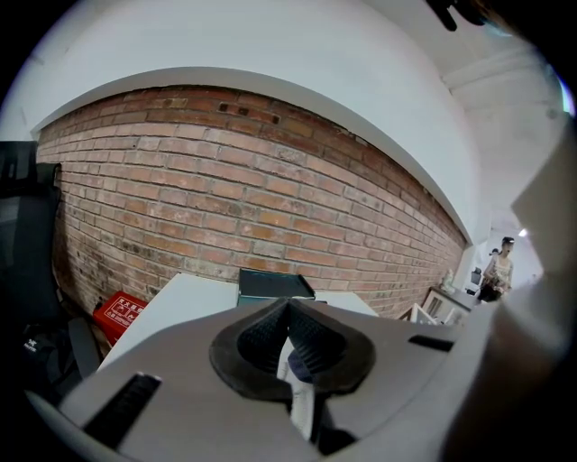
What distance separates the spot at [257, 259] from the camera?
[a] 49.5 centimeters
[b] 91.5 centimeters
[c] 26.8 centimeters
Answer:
a
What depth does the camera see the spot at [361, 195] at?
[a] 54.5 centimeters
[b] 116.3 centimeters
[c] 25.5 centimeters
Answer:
a
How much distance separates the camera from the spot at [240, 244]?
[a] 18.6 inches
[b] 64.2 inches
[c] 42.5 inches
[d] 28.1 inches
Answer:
a
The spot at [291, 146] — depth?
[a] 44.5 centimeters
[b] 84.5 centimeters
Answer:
a
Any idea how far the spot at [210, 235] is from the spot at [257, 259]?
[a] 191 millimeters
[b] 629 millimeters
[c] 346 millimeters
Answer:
a
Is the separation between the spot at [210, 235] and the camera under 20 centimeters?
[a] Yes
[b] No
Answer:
b
